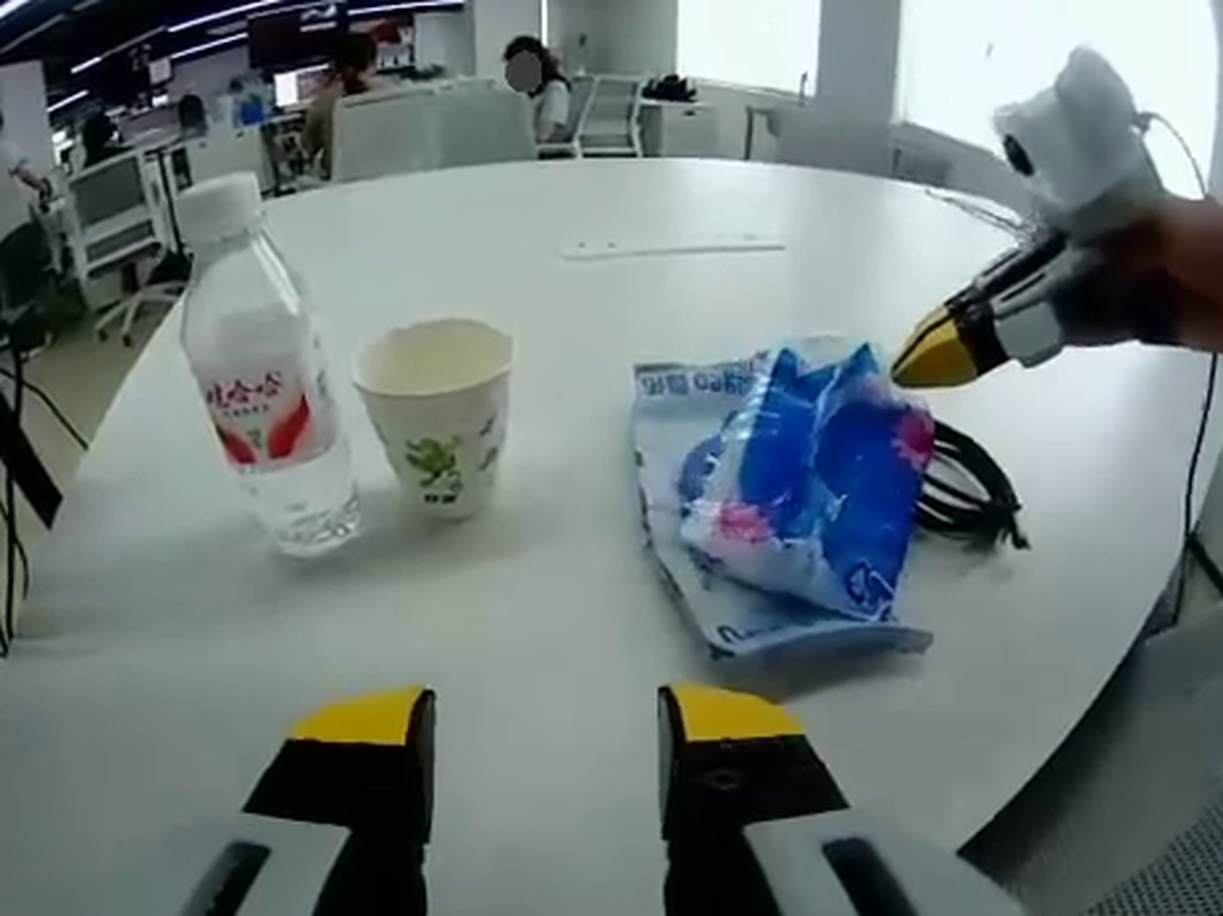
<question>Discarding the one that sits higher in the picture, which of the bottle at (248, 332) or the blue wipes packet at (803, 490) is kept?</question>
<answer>the blue wipes packet</answer>
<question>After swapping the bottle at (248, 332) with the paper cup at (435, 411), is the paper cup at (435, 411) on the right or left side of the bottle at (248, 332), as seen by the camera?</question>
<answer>left</answer>
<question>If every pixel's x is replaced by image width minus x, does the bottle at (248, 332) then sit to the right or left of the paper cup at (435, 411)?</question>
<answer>right</answer>
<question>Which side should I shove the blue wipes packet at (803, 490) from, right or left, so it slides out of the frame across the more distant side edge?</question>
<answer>right</answer>
